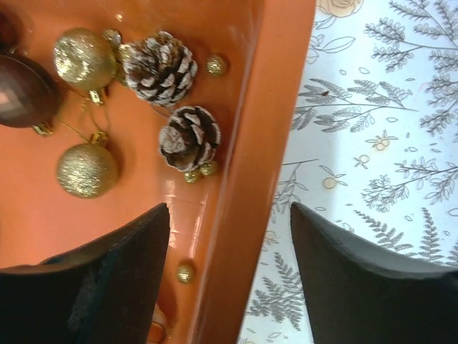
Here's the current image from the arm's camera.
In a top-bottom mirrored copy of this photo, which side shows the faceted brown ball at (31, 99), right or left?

Left.

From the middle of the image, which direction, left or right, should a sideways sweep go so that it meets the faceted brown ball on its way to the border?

Left.

